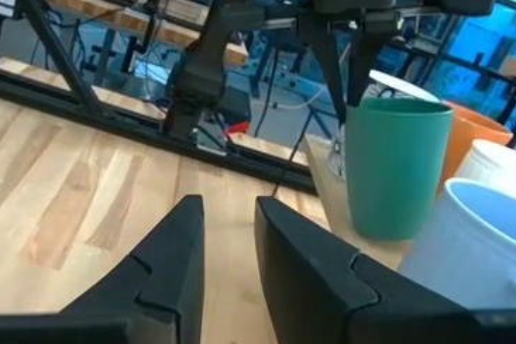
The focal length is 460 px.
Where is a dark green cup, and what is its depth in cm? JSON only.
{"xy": [398, 129], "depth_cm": 32.1}
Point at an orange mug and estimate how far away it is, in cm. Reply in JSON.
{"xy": [475, 126], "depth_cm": 44.4}
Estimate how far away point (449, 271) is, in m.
0.234
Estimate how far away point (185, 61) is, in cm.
69.1
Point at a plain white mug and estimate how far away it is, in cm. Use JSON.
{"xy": [495, 165], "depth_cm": 35.6}
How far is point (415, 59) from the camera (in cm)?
471.8
